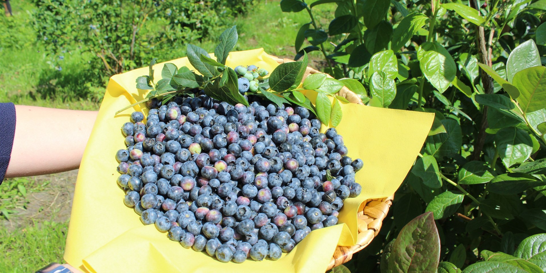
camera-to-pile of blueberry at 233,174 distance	508 mm
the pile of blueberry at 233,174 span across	296 mm
